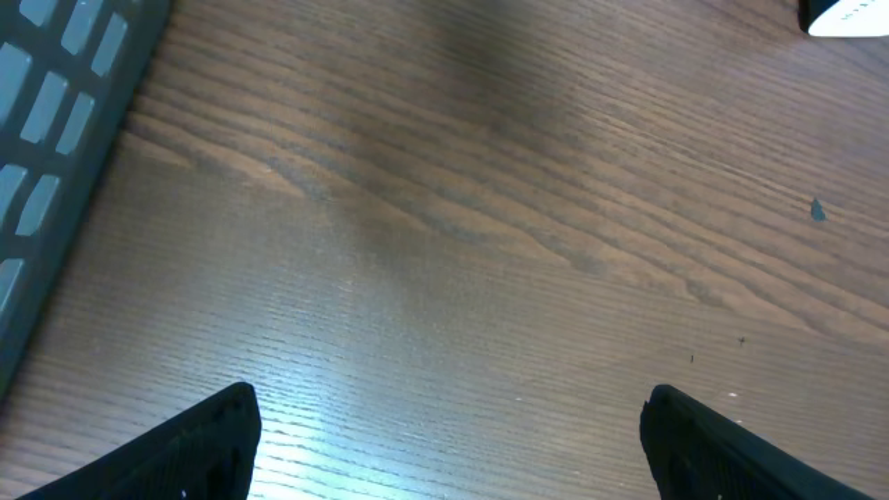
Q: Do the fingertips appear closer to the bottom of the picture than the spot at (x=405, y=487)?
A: no
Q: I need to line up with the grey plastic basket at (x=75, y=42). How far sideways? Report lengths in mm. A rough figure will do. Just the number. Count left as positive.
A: +138
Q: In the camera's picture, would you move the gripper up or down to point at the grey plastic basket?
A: up
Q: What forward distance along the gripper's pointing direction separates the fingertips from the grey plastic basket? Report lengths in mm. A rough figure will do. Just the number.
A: 112
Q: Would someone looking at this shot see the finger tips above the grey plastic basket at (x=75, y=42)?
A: no
